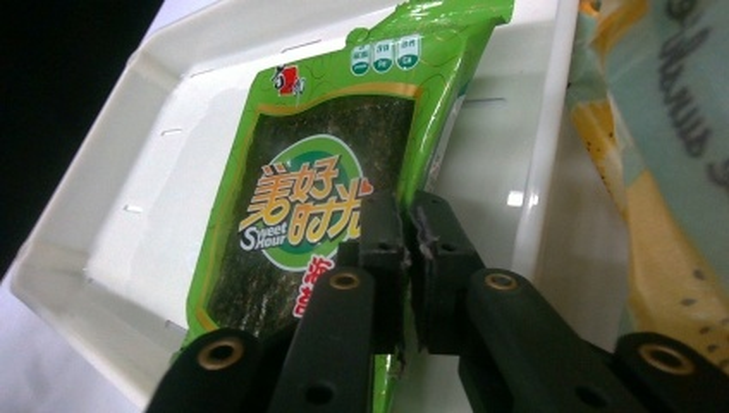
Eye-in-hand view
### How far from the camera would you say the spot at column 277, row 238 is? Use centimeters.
13cm

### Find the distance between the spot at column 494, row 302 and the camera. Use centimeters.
6cm

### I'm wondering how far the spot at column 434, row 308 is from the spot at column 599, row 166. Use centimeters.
8cm

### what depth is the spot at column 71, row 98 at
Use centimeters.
49cm

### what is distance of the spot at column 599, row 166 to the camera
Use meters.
0.11m

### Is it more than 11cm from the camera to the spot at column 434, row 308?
no

